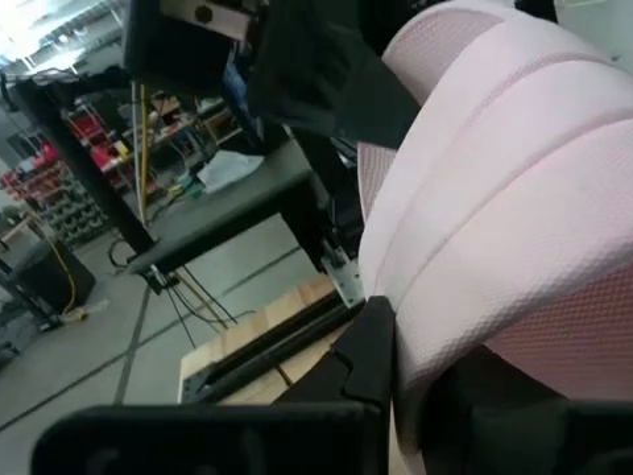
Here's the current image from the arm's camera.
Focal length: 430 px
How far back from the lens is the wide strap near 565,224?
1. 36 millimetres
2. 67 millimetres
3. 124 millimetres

2. 67 millimetres

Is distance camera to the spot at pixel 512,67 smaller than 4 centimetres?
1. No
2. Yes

1. No

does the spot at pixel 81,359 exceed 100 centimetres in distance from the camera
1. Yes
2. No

1. Yes

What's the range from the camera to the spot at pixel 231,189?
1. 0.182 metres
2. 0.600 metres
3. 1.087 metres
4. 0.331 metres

3. 1.087 metres

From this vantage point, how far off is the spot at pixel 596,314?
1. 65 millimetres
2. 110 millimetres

2. 110 millimetres

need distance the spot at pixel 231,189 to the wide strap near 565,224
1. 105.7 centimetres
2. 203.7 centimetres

1. 105.7 centimetres

